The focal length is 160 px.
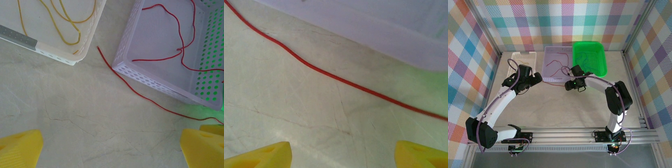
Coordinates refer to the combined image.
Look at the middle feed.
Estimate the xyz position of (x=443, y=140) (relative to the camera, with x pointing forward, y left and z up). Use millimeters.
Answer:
(121, -86, -45)

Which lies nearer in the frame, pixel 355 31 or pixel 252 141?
pixel 355 31

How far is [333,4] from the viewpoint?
140 millimetres

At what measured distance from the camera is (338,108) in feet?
0.47

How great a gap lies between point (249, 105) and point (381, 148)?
137mm

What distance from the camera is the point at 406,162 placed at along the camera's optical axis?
0.251 ft

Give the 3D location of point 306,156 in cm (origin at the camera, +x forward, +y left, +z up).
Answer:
(15.1, 2.9, -7.0)

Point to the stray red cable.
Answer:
[334,75]

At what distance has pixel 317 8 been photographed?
14.4 cm

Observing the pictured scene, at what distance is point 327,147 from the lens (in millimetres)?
146

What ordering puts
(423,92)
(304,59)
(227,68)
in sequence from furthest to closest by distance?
(227,68) → (304,59) → (423,92)

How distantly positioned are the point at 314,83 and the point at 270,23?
7.4 cm

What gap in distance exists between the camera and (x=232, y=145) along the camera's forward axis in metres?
0.17

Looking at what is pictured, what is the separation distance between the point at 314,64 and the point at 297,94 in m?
0.03

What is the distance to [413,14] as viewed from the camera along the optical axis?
0.12 metres

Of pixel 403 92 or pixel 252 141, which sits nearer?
pixel 403 92

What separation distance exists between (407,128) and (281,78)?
0.403ft

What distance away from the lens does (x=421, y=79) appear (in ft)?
0.41
